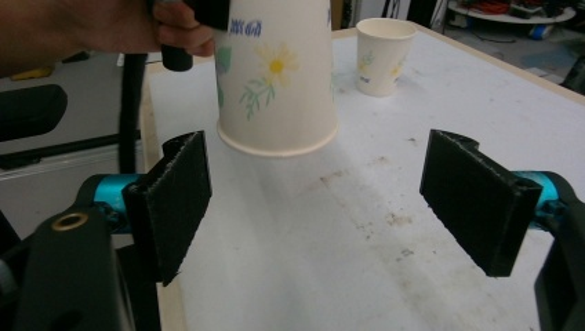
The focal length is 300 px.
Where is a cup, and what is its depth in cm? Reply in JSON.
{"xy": [392, 29], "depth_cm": 38.6}
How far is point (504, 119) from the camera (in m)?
0.354
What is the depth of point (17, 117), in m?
0.305
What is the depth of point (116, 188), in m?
0.083
